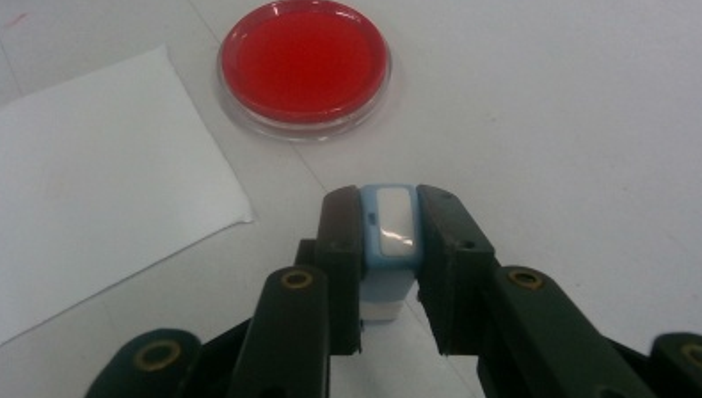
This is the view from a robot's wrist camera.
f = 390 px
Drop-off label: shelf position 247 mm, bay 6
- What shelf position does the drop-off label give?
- 247 mm
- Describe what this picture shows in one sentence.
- A dark two-fingered gripper holds a light blue and white object over a white surface, with a round clear dish that looks red inside and a white sheet nearby.
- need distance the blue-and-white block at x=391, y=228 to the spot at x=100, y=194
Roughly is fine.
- roughly 132 millimetres
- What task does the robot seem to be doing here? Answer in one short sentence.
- The gripper is holding a small object above or on a white surface, apparently to pick it up or place it.
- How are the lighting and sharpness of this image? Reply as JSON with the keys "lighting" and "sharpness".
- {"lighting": "bright", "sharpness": "slightly soft"}
